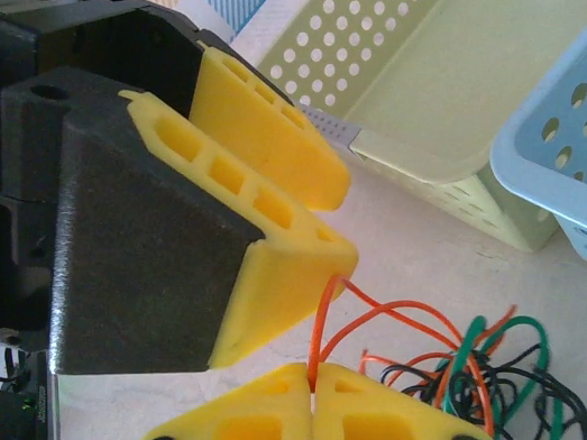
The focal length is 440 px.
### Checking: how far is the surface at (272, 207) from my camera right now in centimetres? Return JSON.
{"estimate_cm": 9.5}

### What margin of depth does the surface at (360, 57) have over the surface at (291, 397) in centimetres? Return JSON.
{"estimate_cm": 25.7}

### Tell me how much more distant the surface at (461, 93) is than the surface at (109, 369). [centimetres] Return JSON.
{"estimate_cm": 18.6}

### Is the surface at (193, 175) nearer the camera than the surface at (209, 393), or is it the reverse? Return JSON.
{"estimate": "surface at (193, 175)"}

